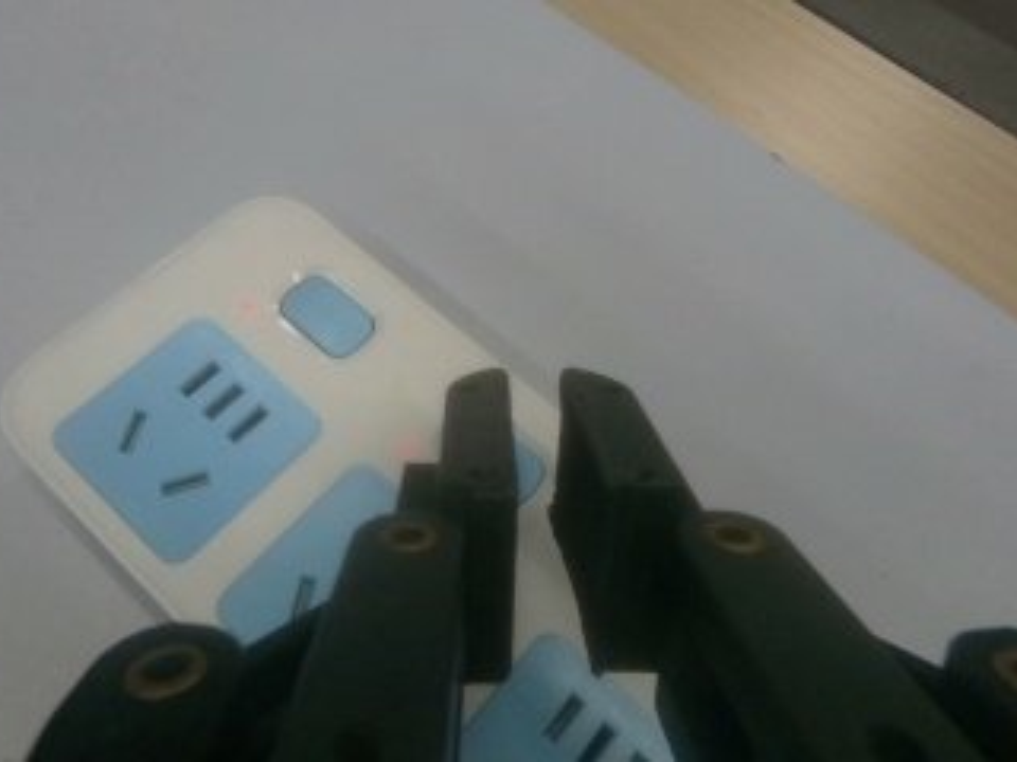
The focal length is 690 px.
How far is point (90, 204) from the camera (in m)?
0.172
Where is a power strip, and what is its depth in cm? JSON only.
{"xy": [224, 414], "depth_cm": 12.3}
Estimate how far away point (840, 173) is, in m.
0.230
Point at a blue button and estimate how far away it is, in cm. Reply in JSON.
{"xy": [322, 309], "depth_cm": 13.3}
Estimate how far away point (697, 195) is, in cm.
19.2
